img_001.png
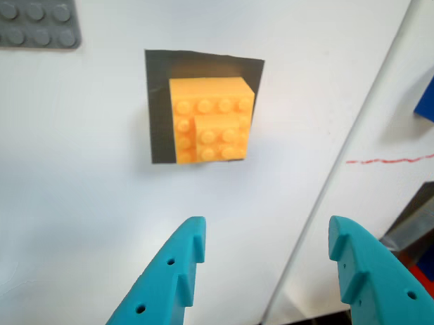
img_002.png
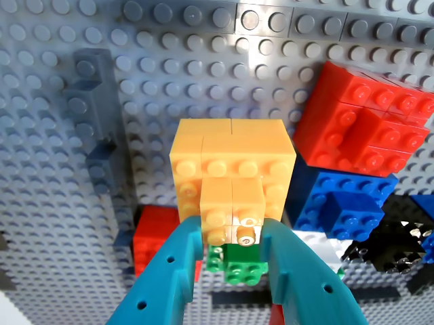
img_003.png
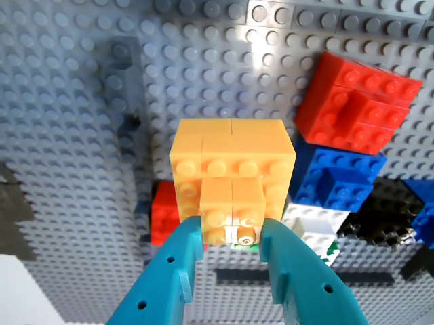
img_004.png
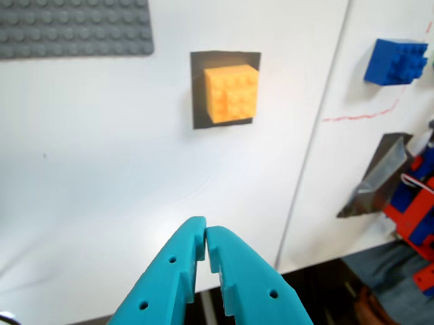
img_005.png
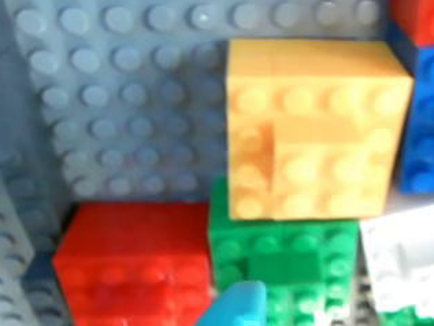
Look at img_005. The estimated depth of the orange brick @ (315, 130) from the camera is 7.6 cm.
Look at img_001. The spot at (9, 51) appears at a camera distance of 8.7 cm.
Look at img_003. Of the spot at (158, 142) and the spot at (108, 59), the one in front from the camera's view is the spot at (108, 59).
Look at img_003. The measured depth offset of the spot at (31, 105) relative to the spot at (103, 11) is 2.0 cm.
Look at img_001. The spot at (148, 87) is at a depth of 10.5 cm.
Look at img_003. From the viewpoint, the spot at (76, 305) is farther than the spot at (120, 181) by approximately 9.3 cm.
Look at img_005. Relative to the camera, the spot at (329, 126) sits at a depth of 7.6 cm.
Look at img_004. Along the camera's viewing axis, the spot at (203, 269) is 31.8 cm out.
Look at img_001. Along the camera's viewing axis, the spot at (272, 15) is 9.8 cm out.
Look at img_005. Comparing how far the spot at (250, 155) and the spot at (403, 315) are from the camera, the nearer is the spot at (250, 155).
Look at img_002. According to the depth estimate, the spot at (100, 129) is 6.9 cm from the camera.
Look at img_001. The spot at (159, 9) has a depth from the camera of 8.8 cm.
